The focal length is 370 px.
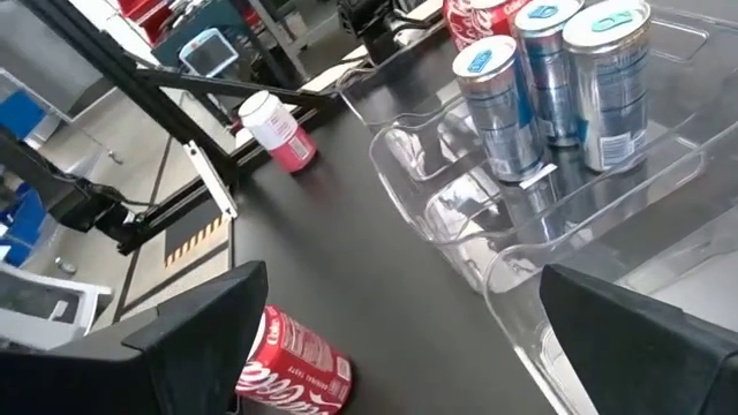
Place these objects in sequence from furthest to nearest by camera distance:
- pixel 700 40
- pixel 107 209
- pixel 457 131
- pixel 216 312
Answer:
pixel 107 209, pixel 457 131, pixel 700 40, pixel 216 312

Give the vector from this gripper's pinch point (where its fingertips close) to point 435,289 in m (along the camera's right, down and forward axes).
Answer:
(0.052, 0.058, 0.251)

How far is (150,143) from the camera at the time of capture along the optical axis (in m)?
4.359

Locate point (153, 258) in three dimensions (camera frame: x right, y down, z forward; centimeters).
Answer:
(-152.7, 34.3, 262.6)

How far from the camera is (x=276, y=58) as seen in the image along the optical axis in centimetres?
325.6

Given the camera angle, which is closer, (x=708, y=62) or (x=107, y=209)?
(x=708, y=62)

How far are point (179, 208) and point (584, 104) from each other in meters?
0.698

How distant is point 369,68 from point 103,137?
5.973 metres

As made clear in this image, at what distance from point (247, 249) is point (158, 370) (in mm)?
518

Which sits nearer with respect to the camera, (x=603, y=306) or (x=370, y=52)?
(x=603, y=306)

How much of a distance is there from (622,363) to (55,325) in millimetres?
1756

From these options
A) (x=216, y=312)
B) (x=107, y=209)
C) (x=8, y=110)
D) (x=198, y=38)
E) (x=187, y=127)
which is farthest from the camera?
(x=8, y=110)

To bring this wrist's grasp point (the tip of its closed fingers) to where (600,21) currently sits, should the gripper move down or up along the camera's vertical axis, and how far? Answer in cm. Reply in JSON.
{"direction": "up", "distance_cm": 15.5}

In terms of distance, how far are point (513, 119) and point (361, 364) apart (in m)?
0.261

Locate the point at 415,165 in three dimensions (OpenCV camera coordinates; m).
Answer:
(0.052, -0.051, 0.427)

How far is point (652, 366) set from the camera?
0.070m

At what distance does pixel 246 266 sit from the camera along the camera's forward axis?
0.327 ft

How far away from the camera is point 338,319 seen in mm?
395

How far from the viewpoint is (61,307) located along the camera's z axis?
1.391 m

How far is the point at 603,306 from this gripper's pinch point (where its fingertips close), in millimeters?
49

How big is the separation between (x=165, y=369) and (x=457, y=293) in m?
0.311

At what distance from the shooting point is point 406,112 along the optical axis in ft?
1.866

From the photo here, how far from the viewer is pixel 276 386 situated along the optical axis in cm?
27.1

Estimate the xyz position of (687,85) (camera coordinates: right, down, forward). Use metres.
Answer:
(0.254, -0.100, 0.296)

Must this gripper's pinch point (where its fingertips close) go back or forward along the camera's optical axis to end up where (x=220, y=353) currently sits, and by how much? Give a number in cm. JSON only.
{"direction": "back", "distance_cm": 2.9}

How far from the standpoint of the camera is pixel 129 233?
0.749 metres
